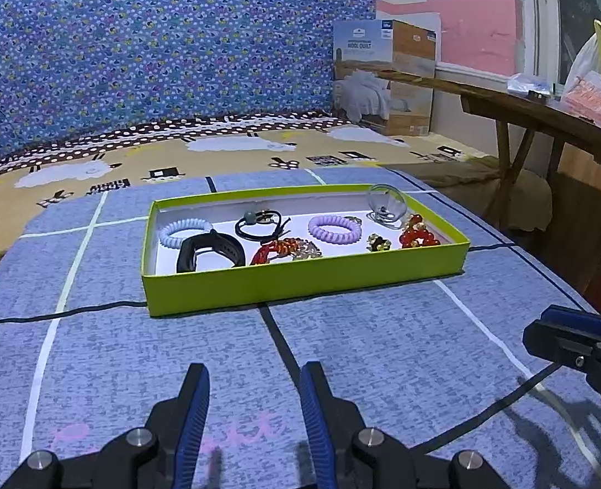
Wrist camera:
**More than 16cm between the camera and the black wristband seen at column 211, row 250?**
yes

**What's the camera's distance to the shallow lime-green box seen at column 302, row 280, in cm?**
24.2cm.

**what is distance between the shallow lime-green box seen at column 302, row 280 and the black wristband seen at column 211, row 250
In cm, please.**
I get 10.3cm.

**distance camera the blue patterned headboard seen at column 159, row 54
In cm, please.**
Roughly 117.4cm.

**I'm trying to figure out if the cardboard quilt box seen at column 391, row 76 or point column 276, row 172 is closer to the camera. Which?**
Point column 276, row 172, by the look of it.

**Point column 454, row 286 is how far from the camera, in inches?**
It's about 11.0in away.

